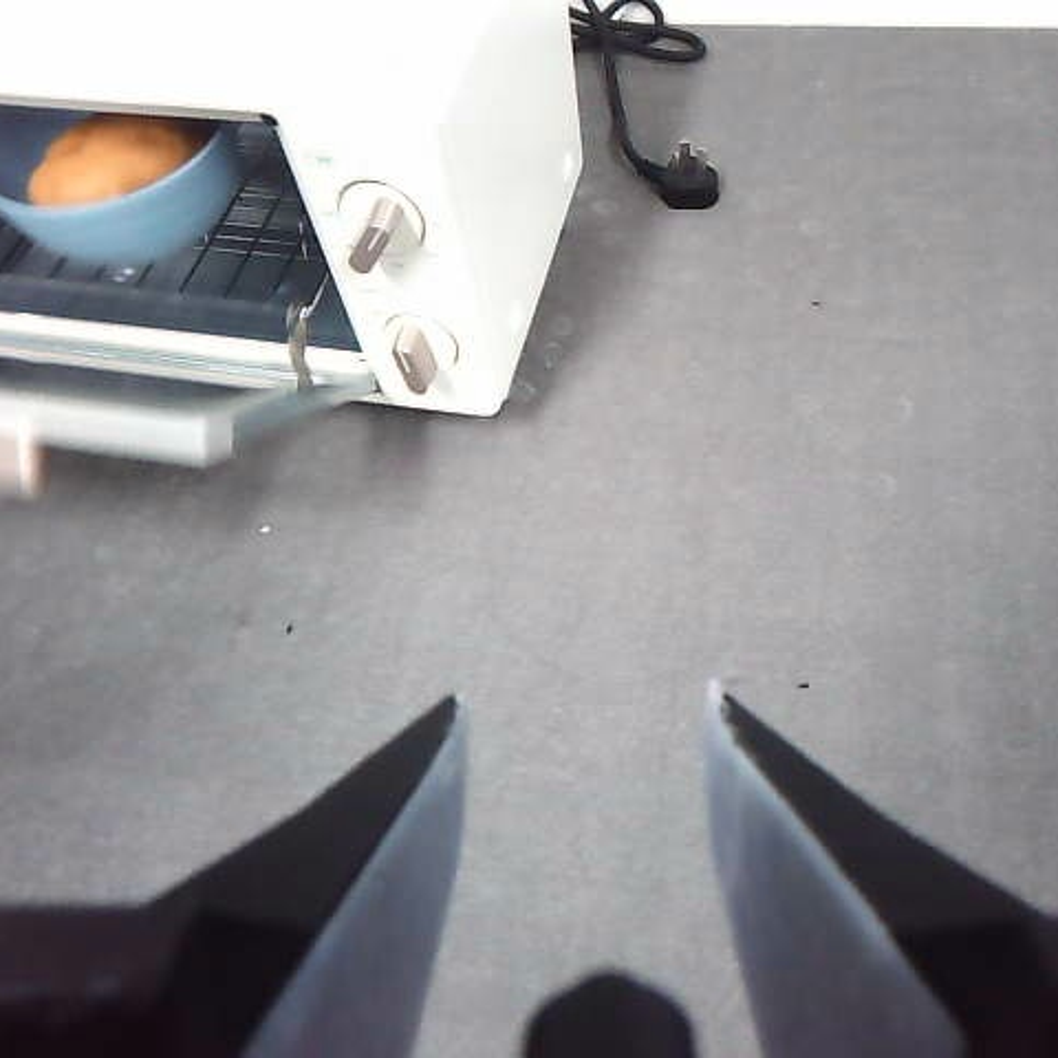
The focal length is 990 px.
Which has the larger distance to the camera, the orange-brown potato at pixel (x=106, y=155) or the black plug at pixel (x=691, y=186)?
the black plug
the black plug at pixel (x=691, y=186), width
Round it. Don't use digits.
four centimetres
